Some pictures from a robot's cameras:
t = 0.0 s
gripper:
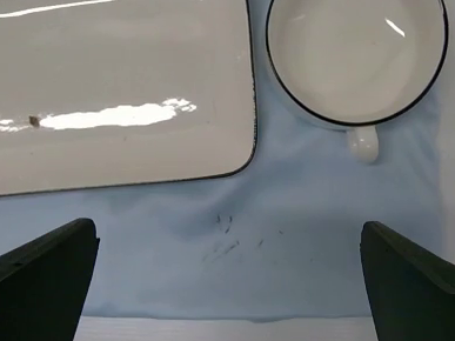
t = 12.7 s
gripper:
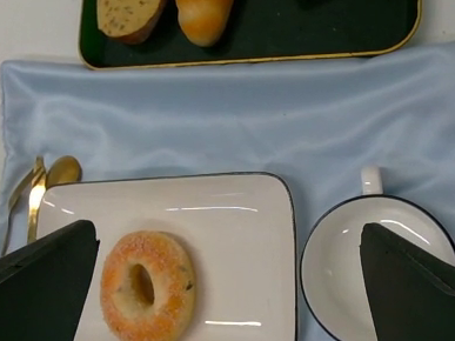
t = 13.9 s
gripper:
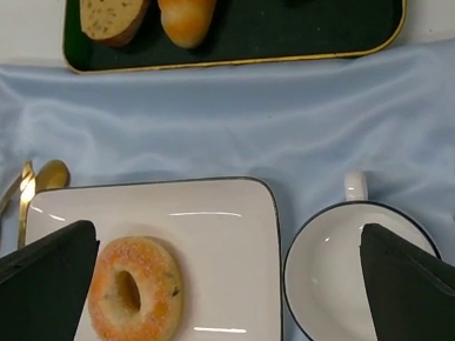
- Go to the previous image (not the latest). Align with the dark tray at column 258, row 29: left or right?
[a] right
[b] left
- a
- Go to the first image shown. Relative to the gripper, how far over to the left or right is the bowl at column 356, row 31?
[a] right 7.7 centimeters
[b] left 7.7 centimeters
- a
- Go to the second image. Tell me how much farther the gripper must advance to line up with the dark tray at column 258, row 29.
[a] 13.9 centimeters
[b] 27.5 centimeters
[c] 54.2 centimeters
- b
